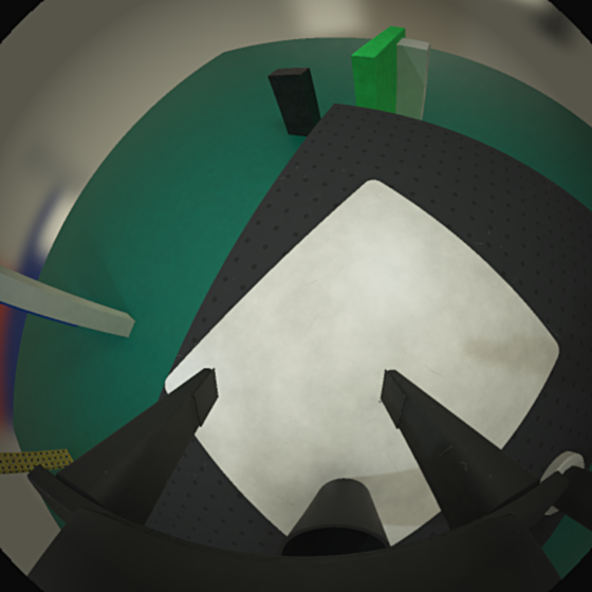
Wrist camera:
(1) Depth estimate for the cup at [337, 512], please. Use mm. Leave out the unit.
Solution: 123
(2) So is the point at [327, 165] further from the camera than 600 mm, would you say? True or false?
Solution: false
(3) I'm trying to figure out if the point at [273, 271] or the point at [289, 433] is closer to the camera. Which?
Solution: point at [289, 433]
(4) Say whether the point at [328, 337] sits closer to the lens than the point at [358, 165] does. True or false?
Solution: true
